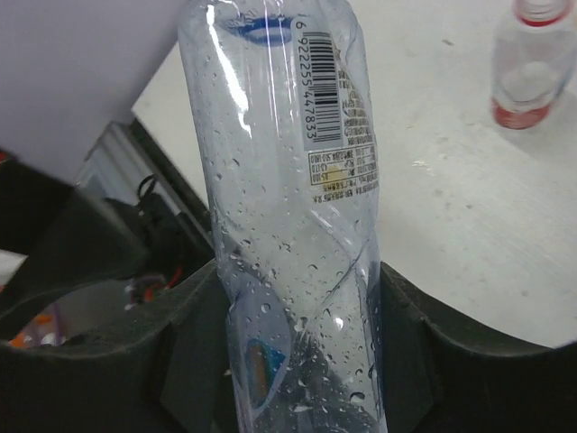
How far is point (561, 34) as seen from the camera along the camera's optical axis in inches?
9.39

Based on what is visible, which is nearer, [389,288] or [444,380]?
[444,380]

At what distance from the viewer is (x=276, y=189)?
0.332 feet

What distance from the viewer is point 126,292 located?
1.969 ft

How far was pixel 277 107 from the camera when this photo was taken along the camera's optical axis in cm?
9.8

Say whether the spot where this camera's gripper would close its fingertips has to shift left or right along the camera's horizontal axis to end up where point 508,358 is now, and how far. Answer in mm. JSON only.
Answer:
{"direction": "right", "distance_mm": 20}

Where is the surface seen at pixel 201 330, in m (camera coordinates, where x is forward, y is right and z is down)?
(0.098, -0.021, 0.028)

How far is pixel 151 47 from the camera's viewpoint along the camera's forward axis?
651 millimetres

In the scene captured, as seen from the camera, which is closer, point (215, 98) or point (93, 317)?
point (215, 98)

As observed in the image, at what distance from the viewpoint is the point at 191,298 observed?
99mm

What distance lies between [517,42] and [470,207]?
16.7 cm

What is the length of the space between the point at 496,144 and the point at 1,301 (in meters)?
0.415

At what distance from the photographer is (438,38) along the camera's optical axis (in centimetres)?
42.5

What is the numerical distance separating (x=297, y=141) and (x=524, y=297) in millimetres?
337

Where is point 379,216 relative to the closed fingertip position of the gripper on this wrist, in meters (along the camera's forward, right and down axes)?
(0.279, 0.096, -0.019)

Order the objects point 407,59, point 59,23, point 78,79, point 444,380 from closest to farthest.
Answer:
point 444,380 → point 407,59 → point 59,23 → point 78,79

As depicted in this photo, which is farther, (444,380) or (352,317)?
(352,317)

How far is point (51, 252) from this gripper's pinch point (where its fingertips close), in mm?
155

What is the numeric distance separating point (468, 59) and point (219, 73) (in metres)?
0.393

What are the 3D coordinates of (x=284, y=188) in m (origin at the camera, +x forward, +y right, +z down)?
(0.101, -0.001, -0.007)

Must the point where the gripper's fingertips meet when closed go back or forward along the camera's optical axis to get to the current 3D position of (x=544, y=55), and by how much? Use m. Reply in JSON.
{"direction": "forward", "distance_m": 0.103}

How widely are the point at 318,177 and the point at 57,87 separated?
64.7 centimetres

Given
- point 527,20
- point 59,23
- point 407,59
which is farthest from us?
point 59,23

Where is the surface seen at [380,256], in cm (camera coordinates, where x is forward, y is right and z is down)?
(41.9, 10.0, 4.3)

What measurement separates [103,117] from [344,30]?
26.62 inches

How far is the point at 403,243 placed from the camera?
0.409 metres

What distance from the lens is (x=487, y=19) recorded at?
40.0 centimetres
